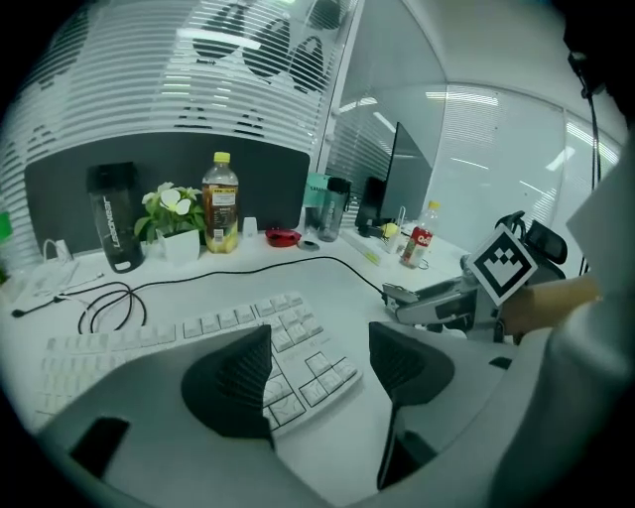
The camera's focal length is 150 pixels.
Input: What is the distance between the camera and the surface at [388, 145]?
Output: 25.0 in
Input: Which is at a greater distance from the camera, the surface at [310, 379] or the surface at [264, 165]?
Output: the surface at [264, 165]
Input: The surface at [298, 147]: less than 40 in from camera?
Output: yes
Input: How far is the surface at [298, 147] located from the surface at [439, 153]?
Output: 56.5 in
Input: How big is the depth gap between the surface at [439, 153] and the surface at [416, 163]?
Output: 16.7 in
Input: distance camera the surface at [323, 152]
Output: 17.0 in
